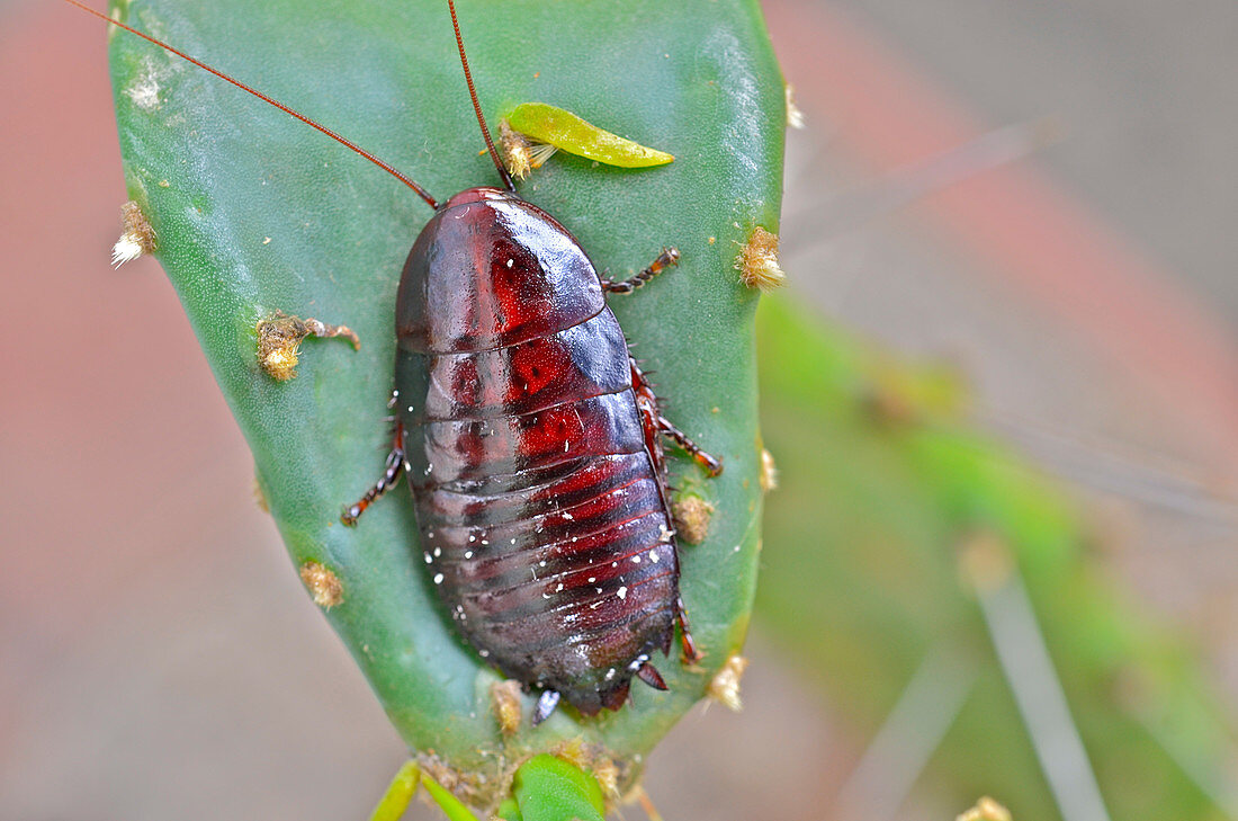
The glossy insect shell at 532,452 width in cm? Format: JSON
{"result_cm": 1.4}
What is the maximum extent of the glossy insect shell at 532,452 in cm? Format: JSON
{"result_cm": 3.0}
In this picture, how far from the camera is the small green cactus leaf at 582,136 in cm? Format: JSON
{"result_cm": 7.3}
